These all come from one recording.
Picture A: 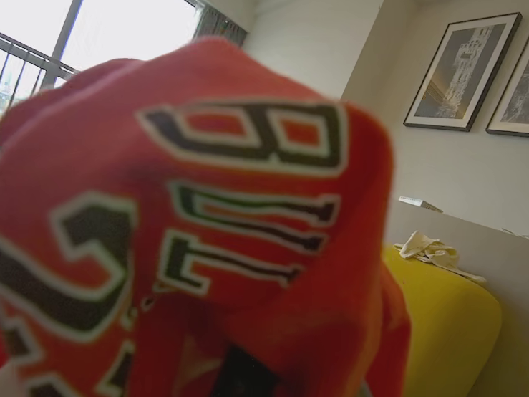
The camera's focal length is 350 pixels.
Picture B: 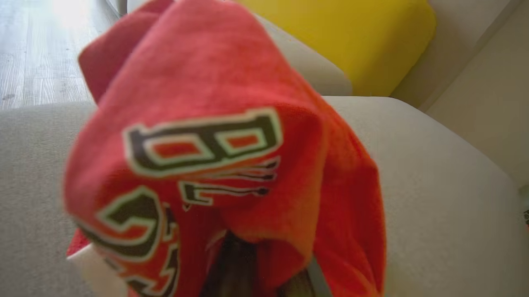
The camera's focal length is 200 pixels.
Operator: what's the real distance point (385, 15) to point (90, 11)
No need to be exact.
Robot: 6 ft
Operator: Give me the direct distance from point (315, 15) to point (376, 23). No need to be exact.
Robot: 1 ft
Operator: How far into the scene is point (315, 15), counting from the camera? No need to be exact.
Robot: 3 ft
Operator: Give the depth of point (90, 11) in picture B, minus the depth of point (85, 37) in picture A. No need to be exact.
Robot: -6 ft
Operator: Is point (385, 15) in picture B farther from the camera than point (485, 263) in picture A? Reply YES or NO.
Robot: NO
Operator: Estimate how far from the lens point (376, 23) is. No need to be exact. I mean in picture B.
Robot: 2 ft
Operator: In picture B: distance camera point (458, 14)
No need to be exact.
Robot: 2 ft
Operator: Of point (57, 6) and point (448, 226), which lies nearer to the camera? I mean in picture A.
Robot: point (448, 226)
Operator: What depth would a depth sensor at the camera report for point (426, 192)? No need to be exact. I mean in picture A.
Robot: 6 ft
